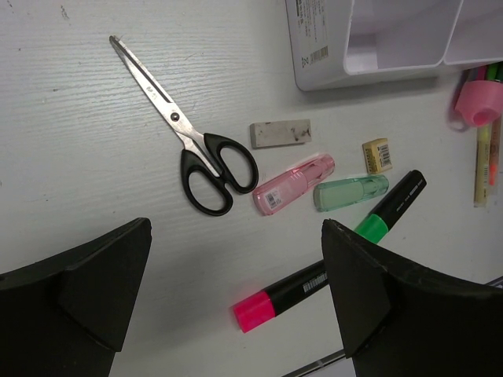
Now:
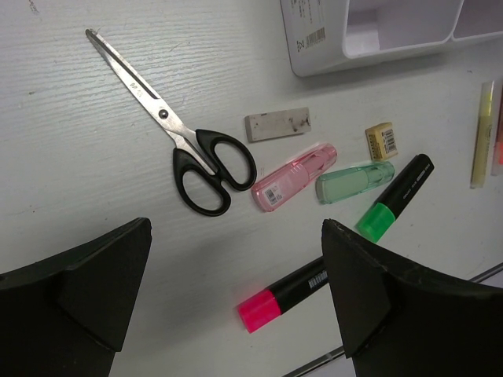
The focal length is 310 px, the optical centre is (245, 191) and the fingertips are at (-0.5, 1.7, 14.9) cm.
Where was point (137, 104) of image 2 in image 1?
[152, 106]
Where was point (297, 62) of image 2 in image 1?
[301, 77]
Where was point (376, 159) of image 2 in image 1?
[372, 171]
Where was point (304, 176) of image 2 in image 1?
[303, 183]
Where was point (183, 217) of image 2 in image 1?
[187, 215]
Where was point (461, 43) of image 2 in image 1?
[453, 67]
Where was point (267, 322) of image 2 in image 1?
[261, 323]
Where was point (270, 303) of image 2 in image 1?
[265, 304]
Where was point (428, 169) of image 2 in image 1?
[421, 184]
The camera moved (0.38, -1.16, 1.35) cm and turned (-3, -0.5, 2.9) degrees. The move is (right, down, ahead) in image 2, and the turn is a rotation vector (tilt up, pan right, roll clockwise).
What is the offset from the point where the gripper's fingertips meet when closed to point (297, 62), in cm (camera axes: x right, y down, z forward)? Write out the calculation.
Same point in image 1: (301, 77)
Lens distortion: small
Corrected for the turn = (301, 77) rotated by (3, 0.5, -2.9) degrees = (299, 55)
Shift in y = 55 − 62 = -7 px, too small to triangulate
Estimated depth ≈ 24.5 cm
Right of the camera = (x − centre x) × depth / focal length = (297 − 245) × 24.5 / 310 = 4.1 cm
Down from the camera = (y − centre y) × depth / focal length = (62 − 191) × 24.5 / 310 = -10.2 cm
From the fingertips = (right, down, depth) − fingertips = (4.1, -10.2, 24.5) − (-0.5, 1.7, 14.9) = (4.6, -11.9, 9.6) cm
If I closed now, would that point be between the fingertips? no
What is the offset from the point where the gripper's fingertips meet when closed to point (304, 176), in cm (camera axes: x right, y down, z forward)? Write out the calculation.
Same point in image 1: (303, 183)
Lens distortion: small
Corrected for the turn = (303, 183) rotated by (3, 0.5, -2.9) degrees = (305, 164)
Shift in y = 164 − 176 = -12 px
Pixels from centre = 164 − 191 = -27 px
Depth = (focal length × move down − pixels from centre × move ahead) / shift = (310 × (-1.16) − (-27) × 1.35) / (-12) = (-359.6 − (-36.45)) / (-12) = -323.15 / (-12) = 26.9 cm
Right of the camera = (x − centre x) × depth / focal length = (304 − 245) × 26.9 / 310 = 5.1 cm
Down from the camera = (y − centre y) × depth / focal length = (176 − 191) × 26.9 / 310 = -1.3 cm
From the fingertips = (right, down, depth) − fingertips = (5.1, -1.3, 26.9) − (-0.5, 1.7, 14.9) = (5.6, -3.0, 12.0) cm
If I closed now, would that point be between the fingertips? no
